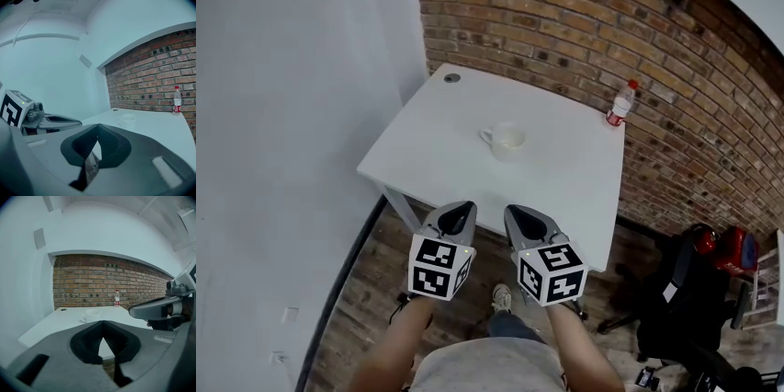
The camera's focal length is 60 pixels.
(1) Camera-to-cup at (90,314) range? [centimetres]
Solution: 32.8cm.
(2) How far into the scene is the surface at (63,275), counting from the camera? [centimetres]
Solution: 64.0cm.
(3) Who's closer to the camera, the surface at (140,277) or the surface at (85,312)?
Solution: The surface at (85,312).
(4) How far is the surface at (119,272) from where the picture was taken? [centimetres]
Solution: 73.6cm.
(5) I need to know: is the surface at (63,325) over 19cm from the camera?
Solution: Yes.
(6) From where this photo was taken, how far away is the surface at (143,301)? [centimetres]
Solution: 84.2cm.
